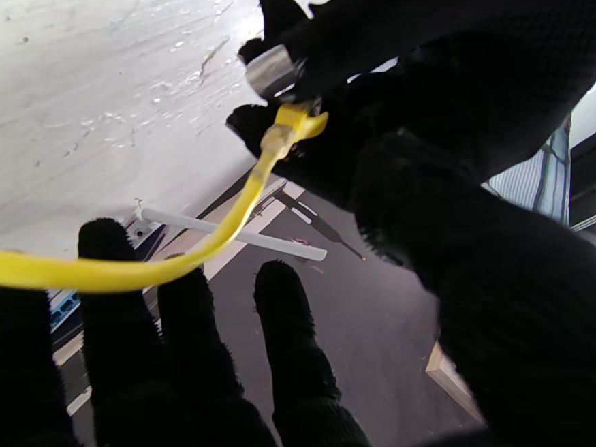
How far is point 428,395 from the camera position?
75.2 cm

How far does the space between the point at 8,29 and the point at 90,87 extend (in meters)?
0.062

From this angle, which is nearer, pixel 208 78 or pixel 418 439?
pixel 208 78

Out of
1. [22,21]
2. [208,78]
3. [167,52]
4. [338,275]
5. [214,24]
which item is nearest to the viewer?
[22,21]

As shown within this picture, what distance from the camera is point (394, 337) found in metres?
0.799

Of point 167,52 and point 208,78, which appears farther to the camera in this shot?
point 208,78

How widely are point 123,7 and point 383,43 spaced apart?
13.9cm

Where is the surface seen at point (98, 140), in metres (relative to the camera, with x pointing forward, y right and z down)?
(0.232, -0.132, -0.055)

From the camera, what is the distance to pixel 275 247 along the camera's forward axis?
1.081 ft

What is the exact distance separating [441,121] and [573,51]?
0.038 metres

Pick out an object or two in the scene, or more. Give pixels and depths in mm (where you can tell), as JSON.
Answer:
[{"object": "cable", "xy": [90, 274]}, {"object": "yellow boot", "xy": [293, 125], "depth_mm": 131}]

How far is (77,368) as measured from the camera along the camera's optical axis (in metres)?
0.485

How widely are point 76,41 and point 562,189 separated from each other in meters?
2.186

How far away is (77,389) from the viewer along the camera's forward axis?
0.472 m

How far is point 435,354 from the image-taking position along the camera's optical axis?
32.13 inches

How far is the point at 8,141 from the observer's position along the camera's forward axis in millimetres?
164

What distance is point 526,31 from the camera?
11.5 cm

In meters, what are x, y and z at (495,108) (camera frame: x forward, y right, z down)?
(0.129, 0.062, -0.037)
